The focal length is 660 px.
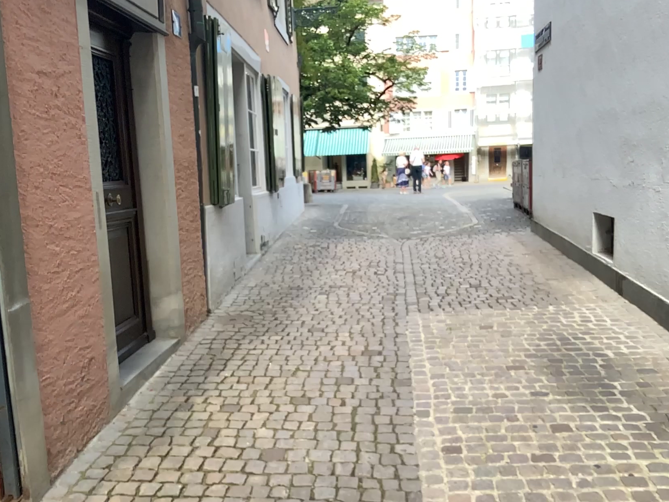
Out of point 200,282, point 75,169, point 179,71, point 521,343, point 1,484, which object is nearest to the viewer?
point 1,484

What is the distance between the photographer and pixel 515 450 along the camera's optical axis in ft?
9.36

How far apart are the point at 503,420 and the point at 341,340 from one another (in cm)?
157

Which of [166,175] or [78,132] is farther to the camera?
[166,175]

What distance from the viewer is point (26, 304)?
2.52 m

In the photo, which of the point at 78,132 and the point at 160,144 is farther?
the point at 160,144

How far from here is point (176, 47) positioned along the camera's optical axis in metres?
4.49

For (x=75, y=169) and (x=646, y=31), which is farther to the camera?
(x=646, y=31)

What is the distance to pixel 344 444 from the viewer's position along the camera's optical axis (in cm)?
300

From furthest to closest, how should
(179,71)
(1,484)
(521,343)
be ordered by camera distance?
(179,71) → (521,343) → (1,484)

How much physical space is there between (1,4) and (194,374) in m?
2.24

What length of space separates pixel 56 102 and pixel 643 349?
11.5ft

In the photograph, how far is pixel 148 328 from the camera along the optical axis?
14.1 ft

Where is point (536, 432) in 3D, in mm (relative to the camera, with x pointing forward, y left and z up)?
(3000, -929, -833)

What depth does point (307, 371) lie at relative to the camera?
12.9ft

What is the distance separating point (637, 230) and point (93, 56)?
3890 mm

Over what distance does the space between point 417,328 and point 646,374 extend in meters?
1.59

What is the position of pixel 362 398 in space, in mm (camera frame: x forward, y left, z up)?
(3508, -151, -792)

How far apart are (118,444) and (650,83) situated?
4.12 m

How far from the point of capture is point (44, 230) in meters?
2.70

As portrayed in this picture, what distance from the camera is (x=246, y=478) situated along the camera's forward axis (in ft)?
8.91

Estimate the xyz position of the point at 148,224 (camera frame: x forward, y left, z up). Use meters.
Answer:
(4.27, 1.21, 0.17)

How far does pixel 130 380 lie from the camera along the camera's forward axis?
368cm
